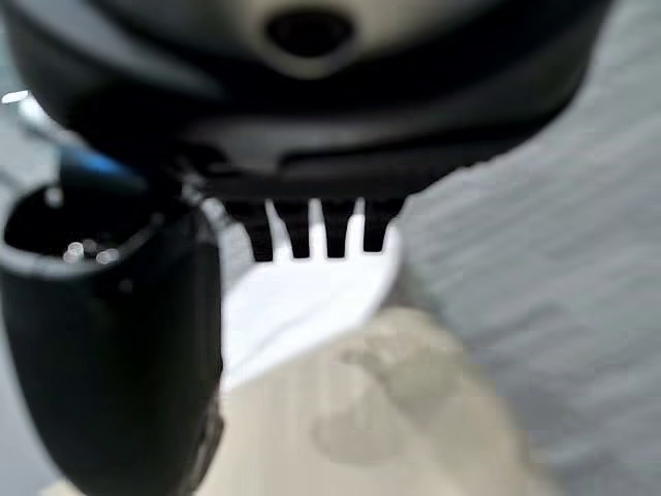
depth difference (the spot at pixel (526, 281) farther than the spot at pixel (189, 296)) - 0.73 metres.
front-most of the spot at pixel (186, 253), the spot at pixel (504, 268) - The spot at pixel (186, 253).
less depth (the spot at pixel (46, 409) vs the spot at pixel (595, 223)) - The spot at pixel (46, 409).
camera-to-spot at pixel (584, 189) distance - 0.85 metres.
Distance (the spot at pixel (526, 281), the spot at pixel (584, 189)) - 0.31 metres.
